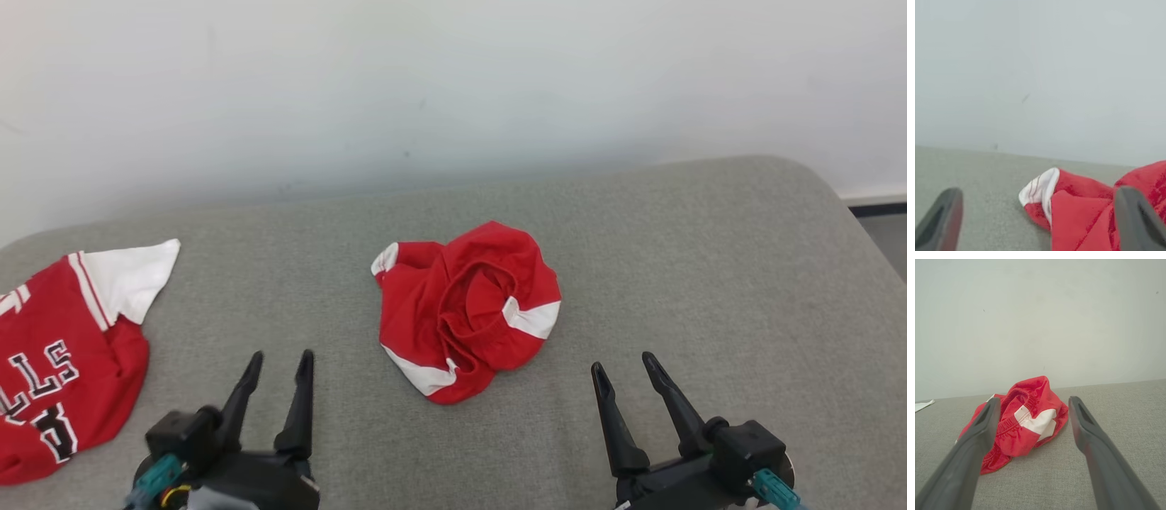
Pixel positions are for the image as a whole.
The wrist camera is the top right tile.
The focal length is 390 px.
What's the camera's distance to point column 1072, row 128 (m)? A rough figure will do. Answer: I'd estimate 0.66m.
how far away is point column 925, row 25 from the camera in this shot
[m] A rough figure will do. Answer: The camera is 0.53m from point column 925, row 25.
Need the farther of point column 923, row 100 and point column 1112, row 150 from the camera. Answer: Point column 1112, row 150 is the more distant one.
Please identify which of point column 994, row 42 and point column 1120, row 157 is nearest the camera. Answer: Point column 994, row 42 is closer to the camera.
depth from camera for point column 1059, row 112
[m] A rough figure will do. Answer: The camera is 0.64m from point column 1059, row 112.
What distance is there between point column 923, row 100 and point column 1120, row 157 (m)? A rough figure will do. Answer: My estimate is 0.36m.
